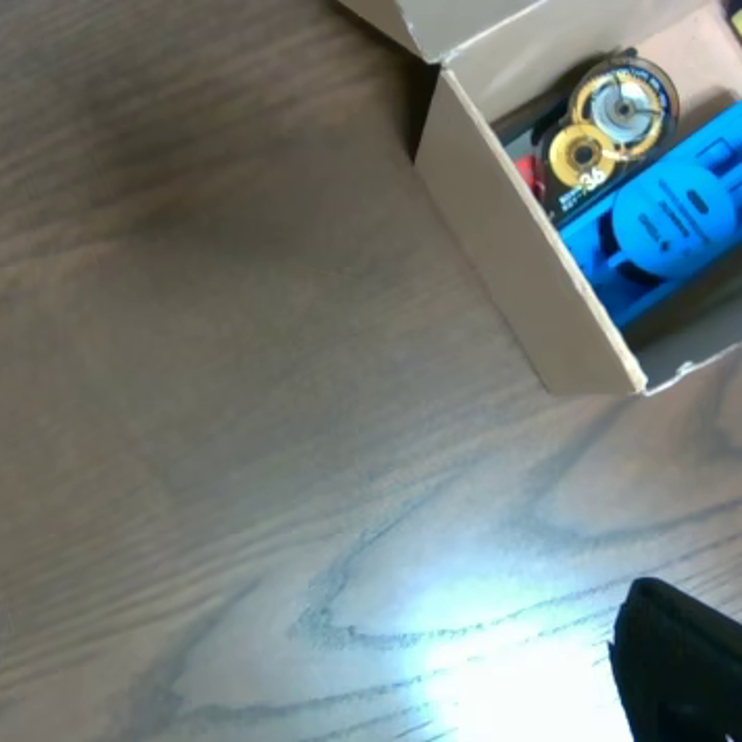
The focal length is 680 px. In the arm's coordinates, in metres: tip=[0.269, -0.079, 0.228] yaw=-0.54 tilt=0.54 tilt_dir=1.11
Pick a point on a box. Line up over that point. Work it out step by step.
Box: at (507, 44)
Going straight down, the gripper lands at: (318, 482)
Offset right in the image ≈ 0.071 m
Offset up in the image ≈ 0.169 m
Image right, in the arm's axes = (cos(yaw), sin(yaw)) = (cos(-0.54), sin(-0.54)) = (0.858, -0.514)
Image up, in the arm's axes = (-sin(yaw), cos(yaw)) = (0.514, 0.858)
Move = offset right × image right + offset up × image up = 0.071 × (0.858, -0.514) + 0.169 × (0.514, 0.858) = (0.148, 0.109) m
Goal = tip + move = (0.269, -0.079) + (0.148, 0.109) = (0.417, 0.030) m
Length of the move = √(0.148² + 0.109²) = 0.184 m
Lined up already (within 0.02 m)? 0.184 ≥ 0.02, so no
